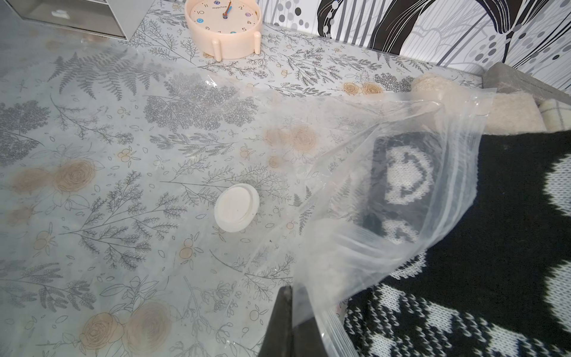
Prompt: With the gripper opened to 2 centimeters, will the valve disc at (236,207) fit between the fingers?
A) Yes
B) No
Response: B)

Prompt: Range to the valve disc at (236,207)?
A) 23.8 centimeters
B) 51.9 centimeters
C) 113.1 centimeters
Response: A)

